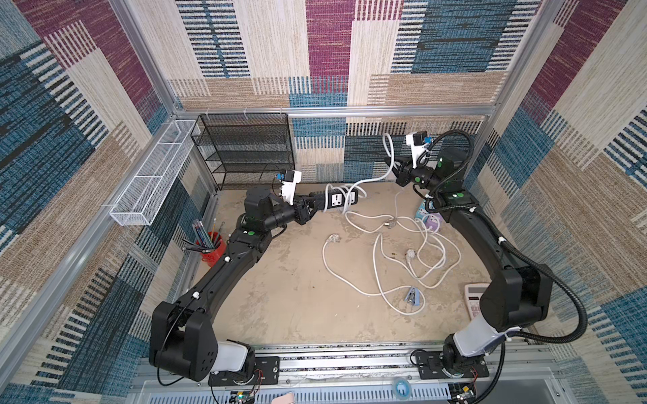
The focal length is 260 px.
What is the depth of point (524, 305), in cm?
47.3
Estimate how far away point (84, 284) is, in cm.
60.1
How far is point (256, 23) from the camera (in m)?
0.743
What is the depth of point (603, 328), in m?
0.625
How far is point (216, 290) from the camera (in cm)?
47.1
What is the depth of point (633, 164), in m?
0.546
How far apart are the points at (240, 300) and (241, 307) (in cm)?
2.6
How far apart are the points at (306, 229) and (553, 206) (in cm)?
81.6
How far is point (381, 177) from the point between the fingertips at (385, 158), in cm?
9.3
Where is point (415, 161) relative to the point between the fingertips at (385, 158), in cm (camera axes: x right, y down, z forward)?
5.9, 2.7, -9.0
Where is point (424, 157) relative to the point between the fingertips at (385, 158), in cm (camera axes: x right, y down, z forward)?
8.0, 1.9, -9.7
